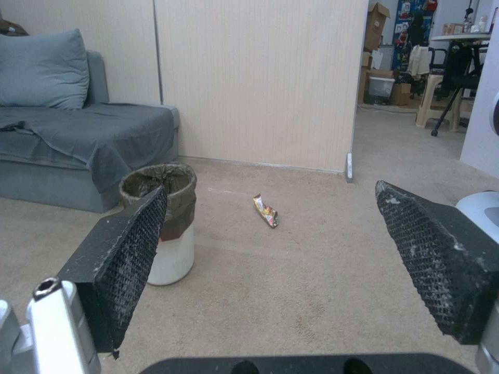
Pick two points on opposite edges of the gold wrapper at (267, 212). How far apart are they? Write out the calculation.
Physical size: about 18.0 cm
Opposite edges: (253, 197), (277, 223)
Size in pixels = sqrt((277 - 253)^2 + (223 - 197)^2) = 35 px
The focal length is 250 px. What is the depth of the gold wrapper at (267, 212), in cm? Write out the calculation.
Depth = focal length * physical size / size in pixels = 250 * 18.0 / 35 = 128.6 cm
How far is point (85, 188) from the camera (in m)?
1.219
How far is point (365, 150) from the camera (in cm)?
210.4
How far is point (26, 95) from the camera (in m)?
1.586
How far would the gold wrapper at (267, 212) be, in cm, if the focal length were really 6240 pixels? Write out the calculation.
Depth = focal length * physical size / size in pixels = 6240 * 18.0 / 35 = 3209.1 cm
